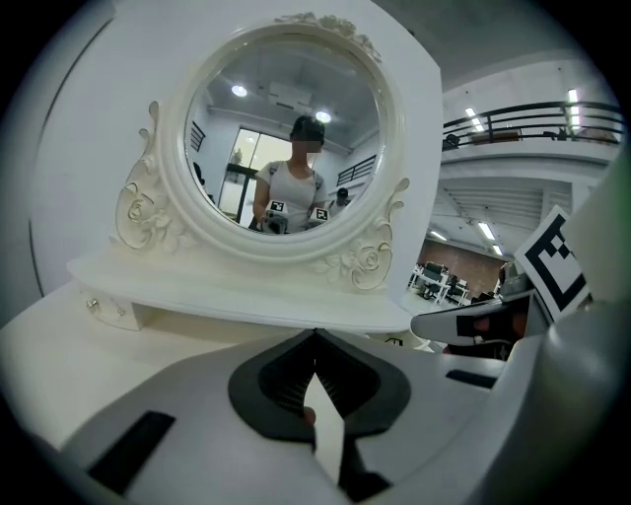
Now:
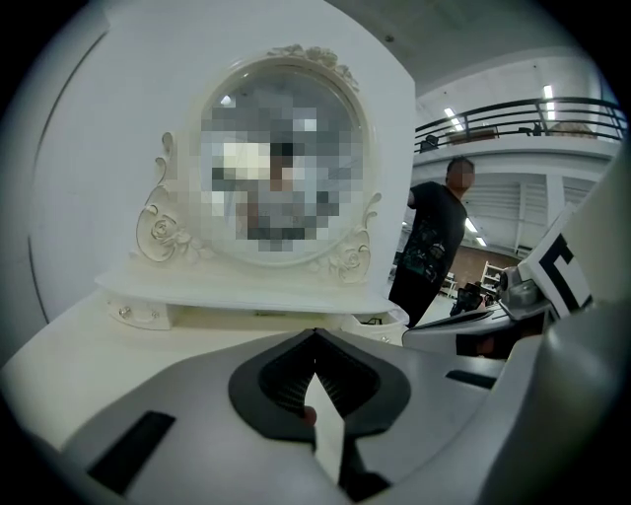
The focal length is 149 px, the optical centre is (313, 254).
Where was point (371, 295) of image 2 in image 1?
[389, 305]
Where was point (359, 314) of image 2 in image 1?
[374, 332]
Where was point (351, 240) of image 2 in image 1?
[370, 235]
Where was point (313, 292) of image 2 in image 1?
[317, 299]
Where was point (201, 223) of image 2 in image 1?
[181, 203]
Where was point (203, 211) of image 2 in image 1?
[184, 189]
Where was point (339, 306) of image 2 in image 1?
[351, 321]
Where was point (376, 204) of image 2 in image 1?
[402, 193]
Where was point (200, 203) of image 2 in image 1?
[182, 180]
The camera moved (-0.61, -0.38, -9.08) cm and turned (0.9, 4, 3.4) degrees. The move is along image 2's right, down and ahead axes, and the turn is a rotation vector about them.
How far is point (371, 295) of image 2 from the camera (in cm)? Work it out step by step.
In image 1: (389, 305)
Lens distortion: too large to triangulate
Estimated depth ≈ 45.3 cm
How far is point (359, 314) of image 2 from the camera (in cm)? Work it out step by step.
In image 1: (374, 332)
Lens distortion: too large to triangulate
Estimated depth ≈ 34.7 cm
